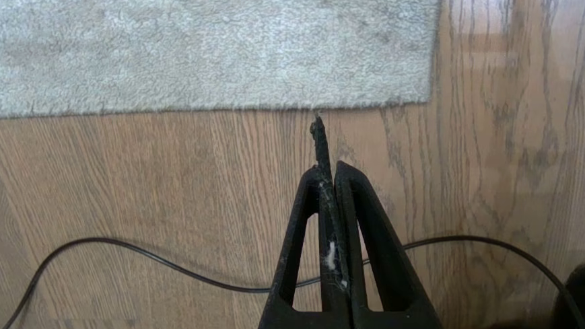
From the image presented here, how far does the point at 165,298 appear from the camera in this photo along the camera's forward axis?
564 millimetres

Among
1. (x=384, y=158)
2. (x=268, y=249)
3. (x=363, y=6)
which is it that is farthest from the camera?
(x=268, y=249)

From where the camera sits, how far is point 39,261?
0.55 m

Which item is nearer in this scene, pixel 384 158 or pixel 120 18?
pixel 120 18

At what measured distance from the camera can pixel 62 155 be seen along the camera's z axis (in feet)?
1.65

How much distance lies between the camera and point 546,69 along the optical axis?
449mm

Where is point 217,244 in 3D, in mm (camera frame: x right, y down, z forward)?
(-93, 100, 532)

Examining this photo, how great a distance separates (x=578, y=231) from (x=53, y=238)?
642mm

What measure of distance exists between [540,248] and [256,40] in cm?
41.1

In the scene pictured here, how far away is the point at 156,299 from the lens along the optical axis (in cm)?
56.4

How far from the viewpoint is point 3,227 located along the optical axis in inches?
21.19

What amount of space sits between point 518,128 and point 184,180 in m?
0.38

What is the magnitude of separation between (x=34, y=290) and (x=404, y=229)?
49.2 centimetres

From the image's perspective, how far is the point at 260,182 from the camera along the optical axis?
1.651 feet

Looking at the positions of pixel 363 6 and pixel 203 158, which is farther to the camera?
pixel 203 158

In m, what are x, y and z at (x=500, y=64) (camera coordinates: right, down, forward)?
(0.211, -0.100, 0.449)

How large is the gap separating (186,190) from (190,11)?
195mm

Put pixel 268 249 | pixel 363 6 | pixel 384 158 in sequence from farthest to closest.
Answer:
pixel 268 249 > pixel 384 158 > pixel 363 6

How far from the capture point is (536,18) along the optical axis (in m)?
0.43

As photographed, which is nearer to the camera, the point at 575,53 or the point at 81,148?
the point at 575,53

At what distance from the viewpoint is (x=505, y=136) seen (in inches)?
18.60

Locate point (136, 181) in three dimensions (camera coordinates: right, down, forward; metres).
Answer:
(-0.182, 0.021, 0.509)

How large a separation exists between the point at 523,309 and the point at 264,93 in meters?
0.43
